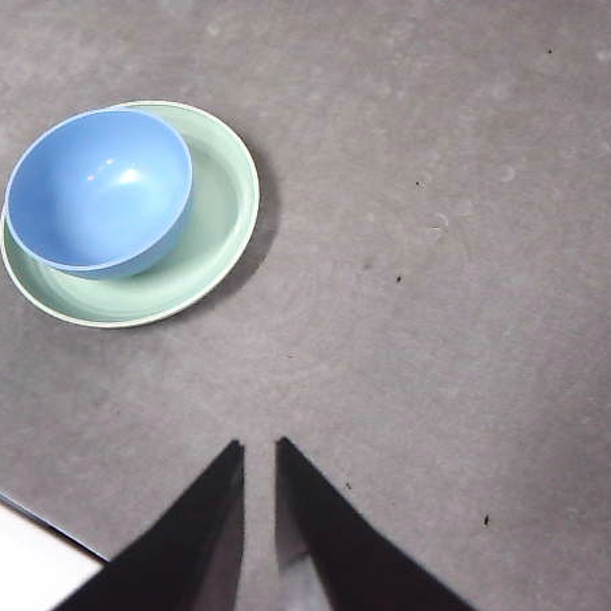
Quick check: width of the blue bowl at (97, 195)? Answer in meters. 0.13 meters
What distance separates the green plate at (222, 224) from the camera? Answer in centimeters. 45 centimeters
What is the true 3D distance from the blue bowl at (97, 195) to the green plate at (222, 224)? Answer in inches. 4 inches
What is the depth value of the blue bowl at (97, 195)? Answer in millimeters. 472 millimeters
